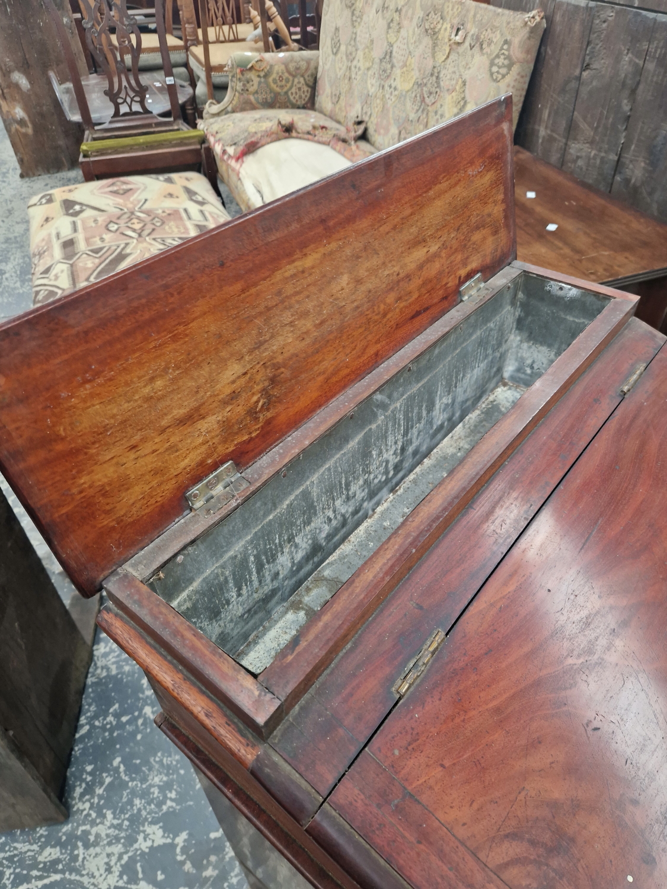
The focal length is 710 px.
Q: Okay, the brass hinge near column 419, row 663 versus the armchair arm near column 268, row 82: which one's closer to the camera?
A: the brass hinge
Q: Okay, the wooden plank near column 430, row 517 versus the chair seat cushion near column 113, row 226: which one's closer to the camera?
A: the wooden plank
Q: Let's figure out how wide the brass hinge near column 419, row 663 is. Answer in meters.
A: about 0.016 meters
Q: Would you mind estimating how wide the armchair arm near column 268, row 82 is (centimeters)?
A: about 17.8 centimeters
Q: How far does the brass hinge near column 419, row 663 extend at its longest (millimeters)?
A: about 76 millimeters
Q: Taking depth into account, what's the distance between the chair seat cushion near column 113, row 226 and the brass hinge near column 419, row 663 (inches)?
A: about 48.7 inches
